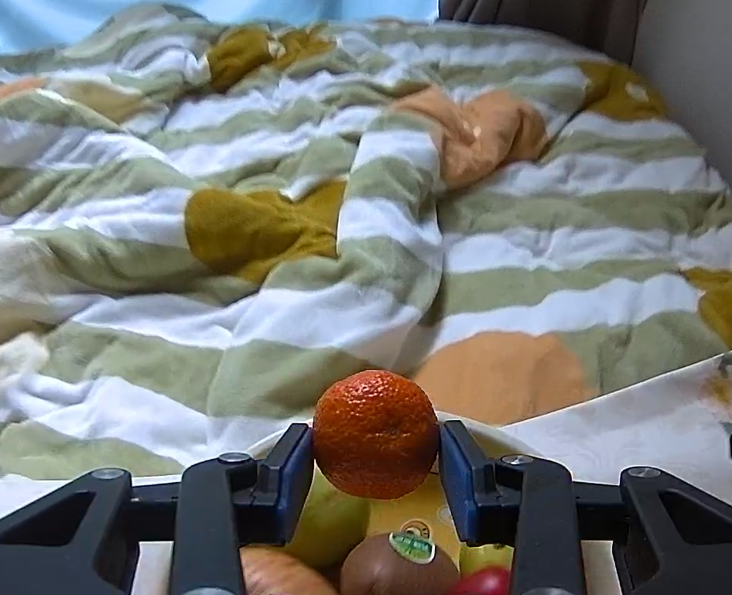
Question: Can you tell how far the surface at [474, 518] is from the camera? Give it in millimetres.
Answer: Its depth is about 96 millimetres.

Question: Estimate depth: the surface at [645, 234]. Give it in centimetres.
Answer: It's 64.7 centimetres away.

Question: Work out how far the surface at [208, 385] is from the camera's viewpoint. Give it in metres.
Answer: It's about 0.488 metres away.

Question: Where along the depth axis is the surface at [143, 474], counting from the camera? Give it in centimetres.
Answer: About 39.7 centimetres.

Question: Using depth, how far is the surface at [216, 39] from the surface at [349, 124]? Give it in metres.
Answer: It comes to 0.365 metres.

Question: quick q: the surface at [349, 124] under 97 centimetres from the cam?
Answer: Yep

